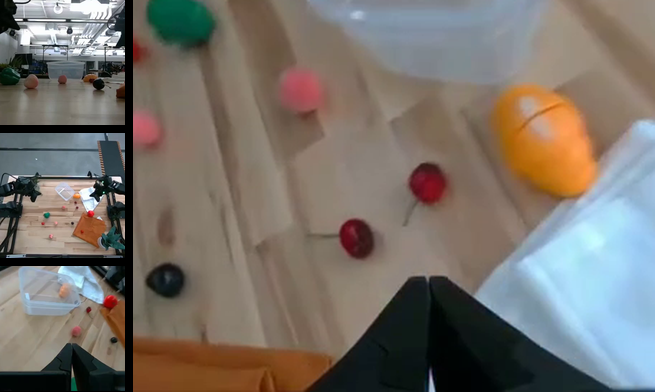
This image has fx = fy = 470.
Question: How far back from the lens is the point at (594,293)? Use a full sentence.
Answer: From the lens, the point at (594,293) is about 23.1 cm away.

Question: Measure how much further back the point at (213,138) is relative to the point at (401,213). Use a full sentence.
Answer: From the camera, the point at (213,138) is more distant than the point at (401,213) by 9.0 cm.

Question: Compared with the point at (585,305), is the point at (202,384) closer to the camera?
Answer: No.

